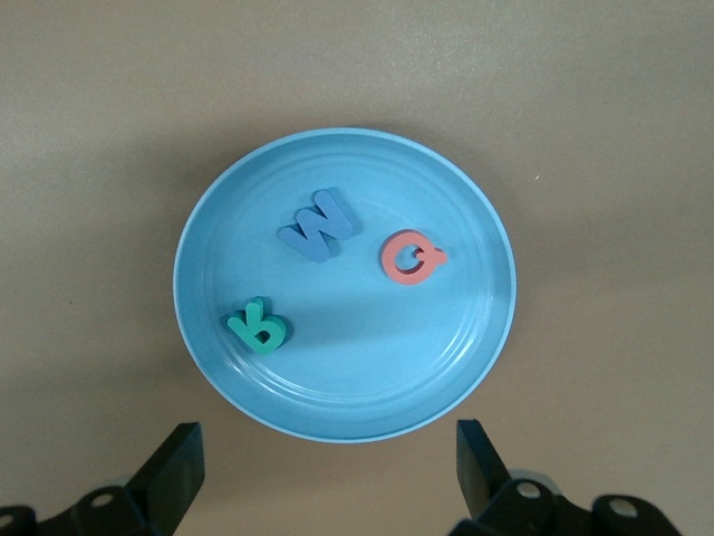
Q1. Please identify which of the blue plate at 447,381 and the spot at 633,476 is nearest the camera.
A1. The blue plate at 447,381 is nearer.

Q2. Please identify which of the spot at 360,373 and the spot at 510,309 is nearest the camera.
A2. The spot at 510,309 is nearer.

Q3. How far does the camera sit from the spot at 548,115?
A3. Roughly 240 mm from the viewpoint.

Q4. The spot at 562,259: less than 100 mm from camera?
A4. No

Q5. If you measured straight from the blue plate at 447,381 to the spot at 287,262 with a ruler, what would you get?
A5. It's about 128 mm.

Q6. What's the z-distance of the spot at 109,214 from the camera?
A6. Its depth is about 255 mm.

